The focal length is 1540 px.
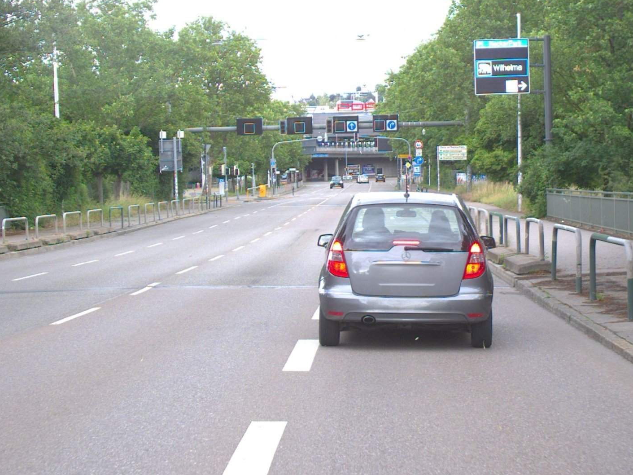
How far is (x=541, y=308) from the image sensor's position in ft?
68.5

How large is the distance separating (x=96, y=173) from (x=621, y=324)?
56.1 meters

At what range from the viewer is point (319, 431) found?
32.6 ft

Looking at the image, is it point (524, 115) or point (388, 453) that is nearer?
point (388, 453)

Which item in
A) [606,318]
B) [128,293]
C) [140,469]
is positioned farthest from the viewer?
[128,293]

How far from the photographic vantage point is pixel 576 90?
6940cm

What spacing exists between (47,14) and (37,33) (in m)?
0.81

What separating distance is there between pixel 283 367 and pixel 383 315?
123cm

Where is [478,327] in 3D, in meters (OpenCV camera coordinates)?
(1.53, 0.84, 14.50)

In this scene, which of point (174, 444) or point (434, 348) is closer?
point (174, 444)

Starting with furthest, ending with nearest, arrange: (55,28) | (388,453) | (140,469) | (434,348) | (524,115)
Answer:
(524,115)
(55,28)
(434,348)
(388,453)
(140,469)

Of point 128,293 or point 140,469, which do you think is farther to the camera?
point 128,293

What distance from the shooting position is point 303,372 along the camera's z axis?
13195 millimetres

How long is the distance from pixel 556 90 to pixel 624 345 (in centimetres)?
5652

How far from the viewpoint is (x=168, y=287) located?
83.3ft

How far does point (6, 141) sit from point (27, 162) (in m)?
5.65

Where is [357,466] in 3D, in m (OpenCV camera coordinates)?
(0.23, 1.28, 8.64)

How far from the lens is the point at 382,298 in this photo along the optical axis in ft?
47.3

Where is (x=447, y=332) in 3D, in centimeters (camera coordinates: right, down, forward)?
(124, 89, 1460)

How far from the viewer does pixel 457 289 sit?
14363 millimetres

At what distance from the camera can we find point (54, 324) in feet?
60.2

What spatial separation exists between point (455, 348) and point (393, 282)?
4.16 feet

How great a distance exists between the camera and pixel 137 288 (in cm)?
2551
